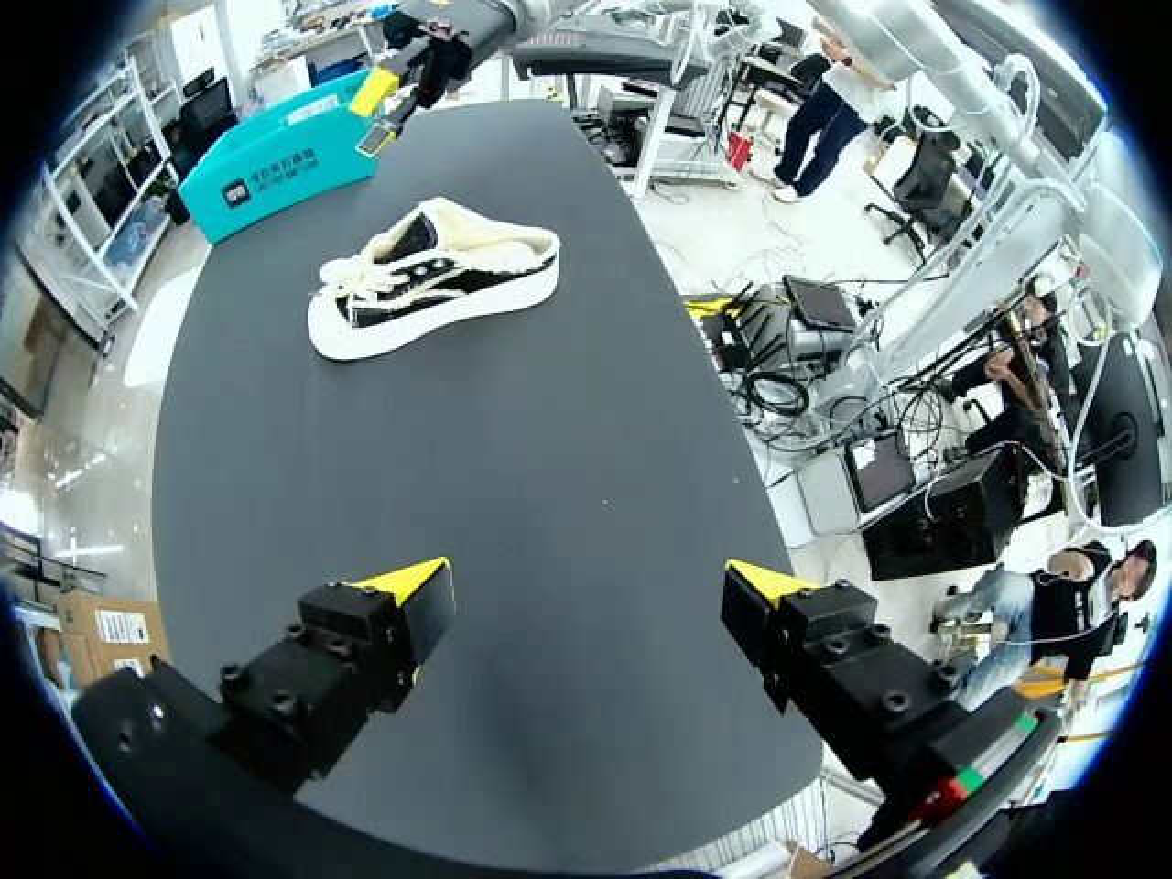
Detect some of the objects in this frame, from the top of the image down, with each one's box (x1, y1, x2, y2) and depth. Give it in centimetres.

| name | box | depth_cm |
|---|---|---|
| black and white sneaker | [308, 198, 560, 361] | 27.4 |
| black computer monitor | [782, 275, 857, 331] | 100.1 |
| black computer monitor | [846, 432, 916, 513] | 83.8 |

